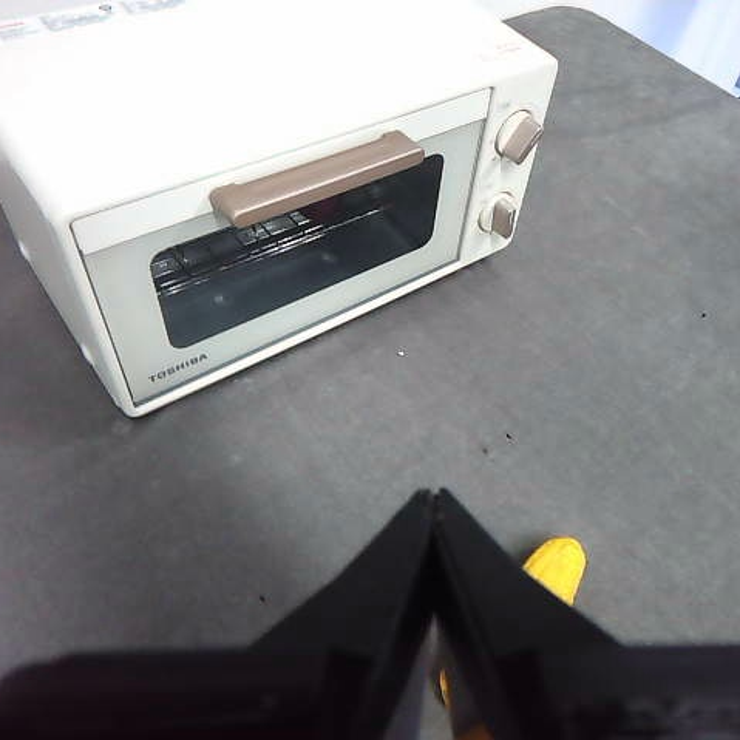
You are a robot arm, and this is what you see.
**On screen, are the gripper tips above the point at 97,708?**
Yes

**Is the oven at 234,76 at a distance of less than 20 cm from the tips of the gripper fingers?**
No

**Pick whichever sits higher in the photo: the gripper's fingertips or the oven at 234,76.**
The oven at 234,76

